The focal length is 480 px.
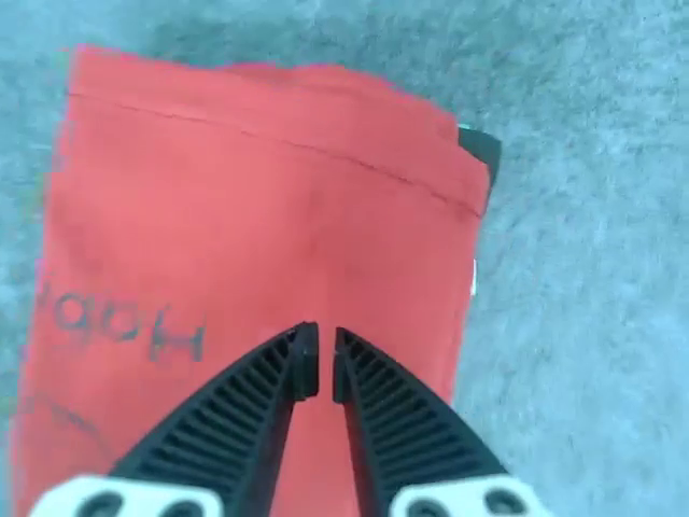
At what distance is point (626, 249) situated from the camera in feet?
0.831

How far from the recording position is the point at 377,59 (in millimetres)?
218

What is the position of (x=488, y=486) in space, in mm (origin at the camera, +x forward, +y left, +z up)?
(75, -21, -35)

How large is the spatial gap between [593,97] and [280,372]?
21.2 centimetres

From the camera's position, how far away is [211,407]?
0.097m

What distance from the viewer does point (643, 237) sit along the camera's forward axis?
0.254 metres

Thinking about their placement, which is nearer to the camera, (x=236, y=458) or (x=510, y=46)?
(x=236, y=458)

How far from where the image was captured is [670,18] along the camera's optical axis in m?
0.242

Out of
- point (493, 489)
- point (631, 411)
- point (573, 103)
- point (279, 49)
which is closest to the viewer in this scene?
point (493, 489)

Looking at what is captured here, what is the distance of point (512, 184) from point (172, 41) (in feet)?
0.543

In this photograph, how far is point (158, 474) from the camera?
0.080 m

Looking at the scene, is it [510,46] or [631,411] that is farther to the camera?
[631,411]

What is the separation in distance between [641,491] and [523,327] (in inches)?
5.03

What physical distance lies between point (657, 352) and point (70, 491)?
285 millimetres

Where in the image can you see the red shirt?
(249, 238)

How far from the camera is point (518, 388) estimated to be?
0.253m

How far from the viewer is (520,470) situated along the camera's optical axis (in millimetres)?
260

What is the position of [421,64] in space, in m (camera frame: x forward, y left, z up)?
(0.222, -0.030, 0.089)
